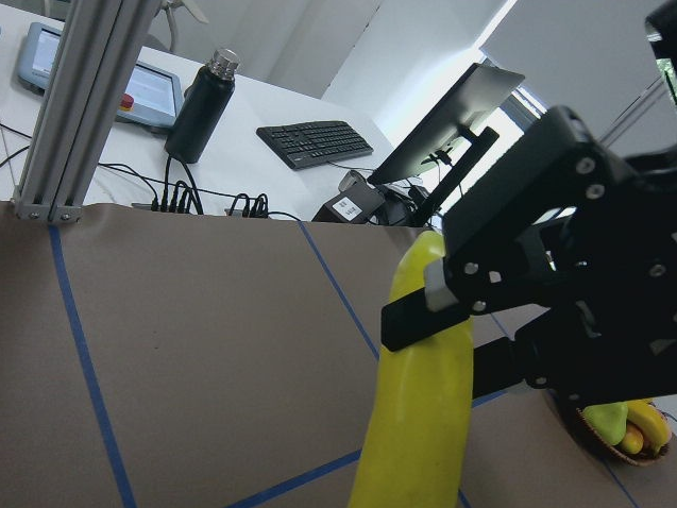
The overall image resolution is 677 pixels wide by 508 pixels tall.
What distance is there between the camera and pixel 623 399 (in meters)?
0.229

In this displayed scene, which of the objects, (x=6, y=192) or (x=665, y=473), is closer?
(x=6, y=192)

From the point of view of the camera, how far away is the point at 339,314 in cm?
75.8

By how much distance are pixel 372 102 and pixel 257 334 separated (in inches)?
83.72

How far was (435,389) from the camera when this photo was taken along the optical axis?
0.700ft

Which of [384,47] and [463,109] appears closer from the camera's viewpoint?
[463,109]

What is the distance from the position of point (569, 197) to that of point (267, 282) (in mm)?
581

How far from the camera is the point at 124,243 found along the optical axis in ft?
2.014

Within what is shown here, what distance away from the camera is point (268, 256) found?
755 mm

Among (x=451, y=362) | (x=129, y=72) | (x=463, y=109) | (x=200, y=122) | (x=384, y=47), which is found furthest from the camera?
(x=384, y=47)

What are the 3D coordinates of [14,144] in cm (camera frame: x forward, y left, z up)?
(77.1, 50.8, 17.3)

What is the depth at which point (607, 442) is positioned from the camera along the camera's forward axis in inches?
34.21

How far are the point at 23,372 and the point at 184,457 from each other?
16.6cm

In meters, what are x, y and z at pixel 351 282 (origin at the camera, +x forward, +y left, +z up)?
(0.832, -0.022, -0.048)

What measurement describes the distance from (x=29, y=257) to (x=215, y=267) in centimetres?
22.0

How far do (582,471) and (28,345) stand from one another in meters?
0.845

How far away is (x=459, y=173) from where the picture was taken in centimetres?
123.7

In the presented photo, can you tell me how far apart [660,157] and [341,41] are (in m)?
2.437

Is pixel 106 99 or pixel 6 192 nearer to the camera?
pixel 106 99

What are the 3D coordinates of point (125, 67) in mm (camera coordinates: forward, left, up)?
(478, 206, 181)

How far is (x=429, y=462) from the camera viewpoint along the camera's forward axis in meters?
0.200

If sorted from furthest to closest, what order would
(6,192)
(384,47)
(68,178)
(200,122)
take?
(384,47)
(200,122)
(6,192)
(68,178)

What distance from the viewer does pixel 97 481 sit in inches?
16.45
